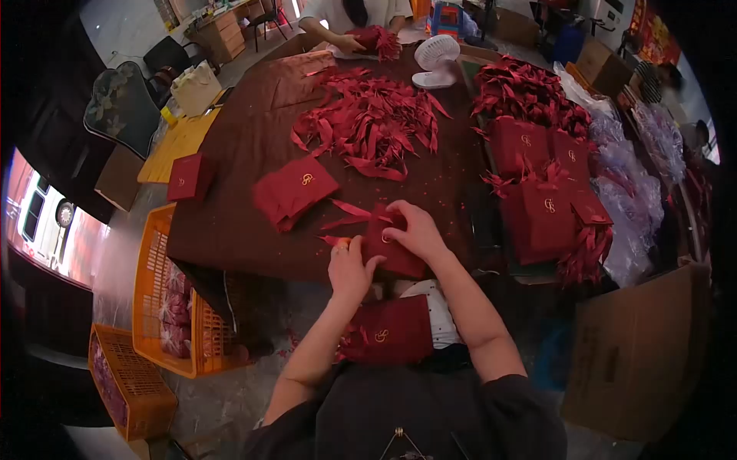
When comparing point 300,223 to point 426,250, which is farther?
point 300,223

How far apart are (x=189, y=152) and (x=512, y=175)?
1.068m

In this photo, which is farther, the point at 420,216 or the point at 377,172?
the point at 377,172

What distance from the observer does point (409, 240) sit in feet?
1.431

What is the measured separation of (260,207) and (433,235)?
0.413 meters

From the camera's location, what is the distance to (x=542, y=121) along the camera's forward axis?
57.0cm

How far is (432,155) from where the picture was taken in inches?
22.54

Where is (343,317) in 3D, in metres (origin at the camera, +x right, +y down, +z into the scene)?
(-0.043, 0.152, 0.393)

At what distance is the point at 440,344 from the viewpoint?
48.6cm

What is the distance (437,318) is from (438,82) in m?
0.724

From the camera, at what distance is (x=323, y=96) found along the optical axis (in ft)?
2.264

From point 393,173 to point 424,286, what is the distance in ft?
0.889

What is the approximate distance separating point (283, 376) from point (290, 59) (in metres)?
1.188

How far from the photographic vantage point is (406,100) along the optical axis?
608 mm

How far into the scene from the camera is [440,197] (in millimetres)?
532

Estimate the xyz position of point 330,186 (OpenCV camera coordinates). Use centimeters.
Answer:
(-8.9, -10.4, 54.5)

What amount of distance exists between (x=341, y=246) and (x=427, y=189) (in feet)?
0.805

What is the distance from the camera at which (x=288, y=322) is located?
94.6cm

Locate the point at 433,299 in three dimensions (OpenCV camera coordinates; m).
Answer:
(0.154, 0.163, 0.527)

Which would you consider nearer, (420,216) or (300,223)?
(420,216)

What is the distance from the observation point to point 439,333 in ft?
1.622
